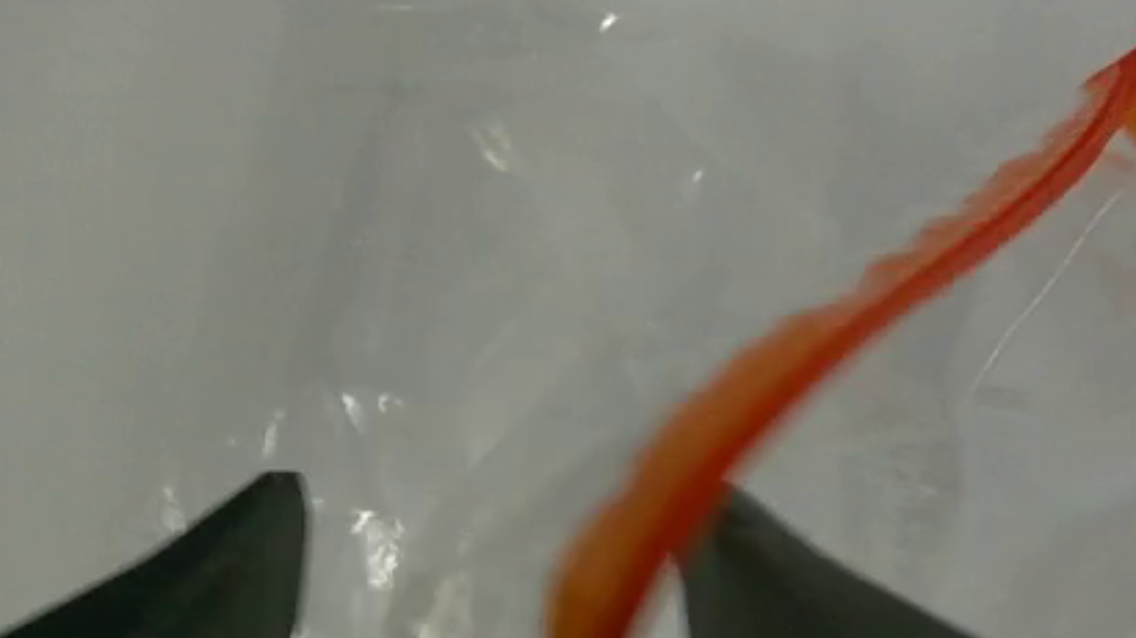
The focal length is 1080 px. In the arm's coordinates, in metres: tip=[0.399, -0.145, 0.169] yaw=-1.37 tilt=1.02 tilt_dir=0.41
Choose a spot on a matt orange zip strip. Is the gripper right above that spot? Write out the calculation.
Matt orange zip strip: at (673, 495)
Going straight down, the gripper lands at: (672, 493)
Offset right in the image ≈ 0.001 m
Offset up in the image ≈ -0.001 m
Image right, in the arm's axes = (cos(yaw), sin(yaw)) = (cos(-1.37), sin(-1.37)) = (0.199, -0.980)
Image up, in the arm's axes = (-sin(yaw), cos(yaw)) = (0.980, 0.199)
Move = offset right × image right + offset up × image up = 0.001 × (0.199, -0.980) + (-0.001) × (0.980, 0.199) = (-0.001, -0.001) m
New position = tip + move = (0.399, -0.145) + (-0.001, -0.001) = (0.398, -0.146) m
Distance to move = √((-0.001)² + (-0.001)²) = 0.001 m
Lined up (within 0.02 m)? 0.001 < 0.02, so yes
